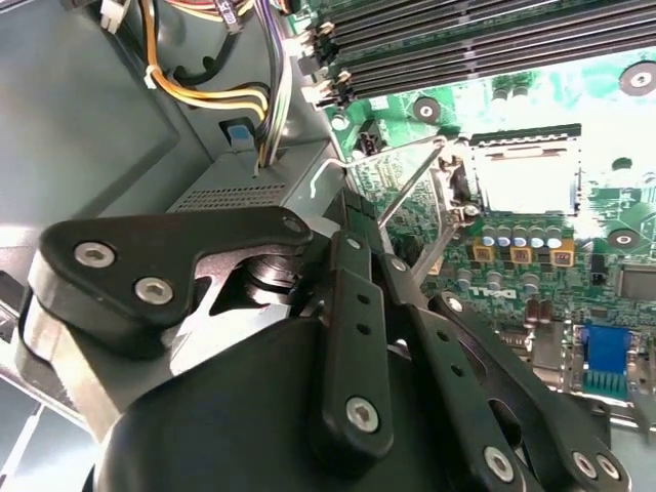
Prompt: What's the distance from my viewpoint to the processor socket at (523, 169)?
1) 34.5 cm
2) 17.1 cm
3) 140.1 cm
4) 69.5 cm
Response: 2

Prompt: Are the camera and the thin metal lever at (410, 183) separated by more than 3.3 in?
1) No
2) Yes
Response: 2

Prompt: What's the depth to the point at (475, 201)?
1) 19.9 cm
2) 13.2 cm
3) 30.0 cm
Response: 1

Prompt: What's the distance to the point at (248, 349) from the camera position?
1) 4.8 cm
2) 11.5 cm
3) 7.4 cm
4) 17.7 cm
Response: 3

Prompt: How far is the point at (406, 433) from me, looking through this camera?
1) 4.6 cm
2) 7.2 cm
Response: 2

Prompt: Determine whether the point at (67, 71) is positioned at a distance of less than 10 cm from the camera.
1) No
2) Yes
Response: 1

